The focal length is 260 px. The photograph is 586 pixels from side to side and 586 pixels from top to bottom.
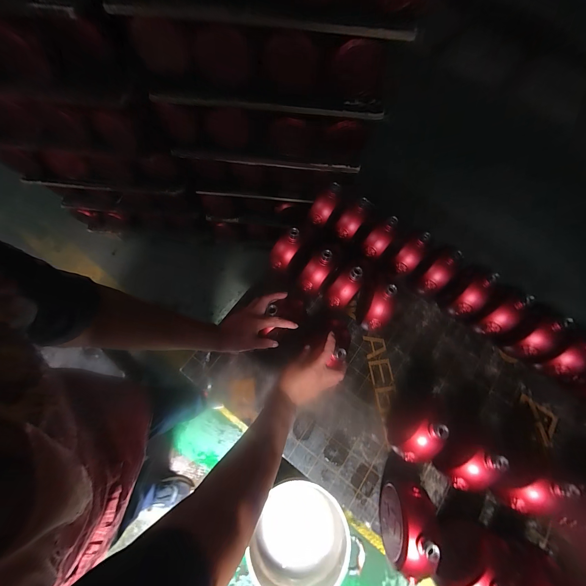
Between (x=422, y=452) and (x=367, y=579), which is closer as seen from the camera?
(x=422, y=452)

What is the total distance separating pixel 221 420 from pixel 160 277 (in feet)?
2.607

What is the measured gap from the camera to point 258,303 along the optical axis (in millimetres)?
524

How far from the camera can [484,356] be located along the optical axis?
0.664 m

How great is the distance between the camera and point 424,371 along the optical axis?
644 millimetres

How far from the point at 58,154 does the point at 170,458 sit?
3.721 ft

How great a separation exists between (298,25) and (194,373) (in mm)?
730

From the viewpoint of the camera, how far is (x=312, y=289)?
23.69 inches

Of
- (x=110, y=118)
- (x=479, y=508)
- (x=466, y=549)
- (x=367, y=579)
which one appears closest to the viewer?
(x=466, y=549)

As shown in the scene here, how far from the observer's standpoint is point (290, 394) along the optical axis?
1.521 feet

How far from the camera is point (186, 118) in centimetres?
70.1

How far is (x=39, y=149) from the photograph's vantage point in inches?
31.65

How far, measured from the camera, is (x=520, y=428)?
59.1 centimetres

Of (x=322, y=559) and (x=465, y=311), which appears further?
(x=322, y=559)

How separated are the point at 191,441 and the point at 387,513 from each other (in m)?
0.859

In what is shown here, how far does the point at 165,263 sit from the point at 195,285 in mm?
186

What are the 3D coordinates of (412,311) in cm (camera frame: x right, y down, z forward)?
(31.5, 4.9, 69.4)

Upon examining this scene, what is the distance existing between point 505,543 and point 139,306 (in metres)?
0.741

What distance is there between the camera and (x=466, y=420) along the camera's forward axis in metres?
0.584

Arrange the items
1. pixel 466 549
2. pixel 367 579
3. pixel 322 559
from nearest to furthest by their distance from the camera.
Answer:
1. pixel 466 549
2. pixel 322 559
3. pixel 367 579

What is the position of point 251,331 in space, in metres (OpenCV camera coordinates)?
(-0.078, 0.073, 0.499)

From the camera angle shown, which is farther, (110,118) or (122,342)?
(110,118)

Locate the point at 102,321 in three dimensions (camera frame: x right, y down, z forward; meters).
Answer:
(-0.280, 0.042, 0.387)
